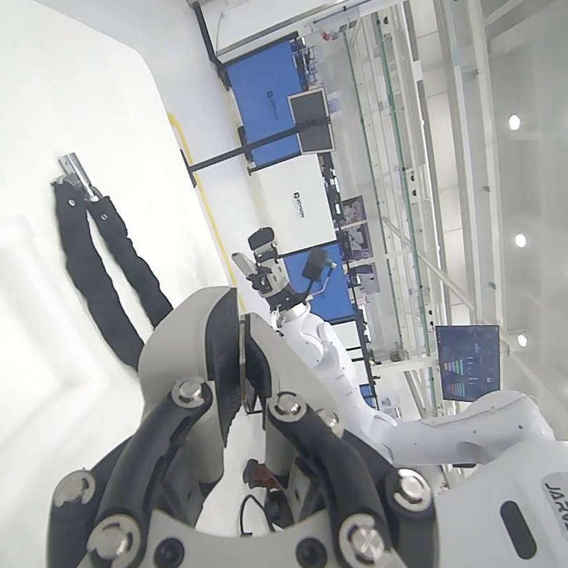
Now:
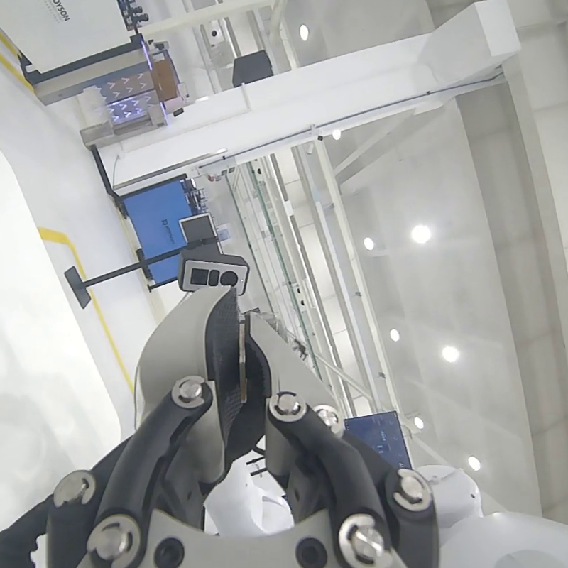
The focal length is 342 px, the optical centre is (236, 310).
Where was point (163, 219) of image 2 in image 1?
[268, 91]
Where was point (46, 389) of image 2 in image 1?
[189, 284]
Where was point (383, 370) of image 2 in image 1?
[495, 279]
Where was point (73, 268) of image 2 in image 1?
[181, 151]
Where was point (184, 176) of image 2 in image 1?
[294, 35]
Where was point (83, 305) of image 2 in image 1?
[194, 191]
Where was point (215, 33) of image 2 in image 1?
out of view
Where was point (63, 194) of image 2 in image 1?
[167, 68]
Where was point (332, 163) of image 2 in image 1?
[484, 11]
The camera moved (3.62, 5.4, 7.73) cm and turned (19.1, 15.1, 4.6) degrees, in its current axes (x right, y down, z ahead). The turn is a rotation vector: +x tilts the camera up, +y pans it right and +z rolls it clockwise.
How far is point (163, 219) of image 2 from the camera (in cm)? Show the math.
In image 1: (268, 91)
Lens distortion: too large to triangulate
Depth ≈ 419.2 cm
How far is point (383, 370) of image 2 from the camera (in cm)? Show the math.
In image 1: (495, 279)
Lens distortion: too large to triangulate
Depth ≈ 492.5 cm
